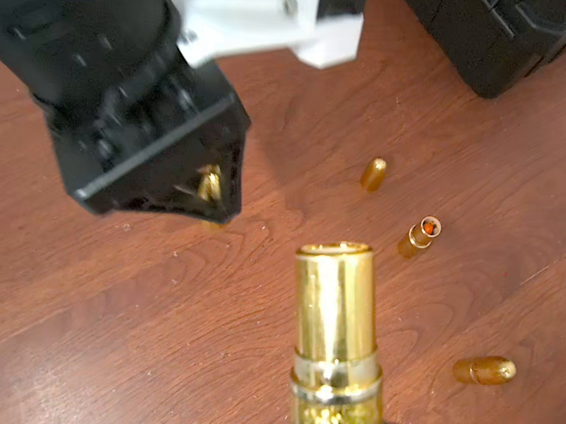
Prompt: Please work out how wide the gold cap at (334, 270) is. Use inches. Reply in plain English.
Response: The width across the gold cap at (334, 270) works out to 0.6 inches.

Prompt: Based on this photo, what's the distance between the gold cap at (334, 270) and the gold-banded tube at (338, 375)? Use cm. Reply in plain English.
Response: The actual distance between the gold cap at (334, 270) and the gold-banded tube at (338, 375) is close to 1.8 centimetres.

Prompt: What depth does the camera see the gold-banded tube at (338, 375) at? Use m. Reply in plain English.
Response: The distance between the lens and the gold-banded tube at (338, 375) is 0.080 metres.

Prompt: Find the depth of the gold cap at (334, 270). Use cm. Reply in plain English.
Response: The camera sees the gold cap at (334, 270) at a depth of 8.1 centimetres.

